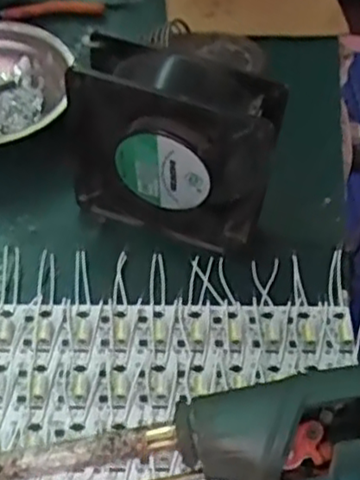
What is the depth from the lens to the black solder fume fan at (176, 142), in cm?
41.2
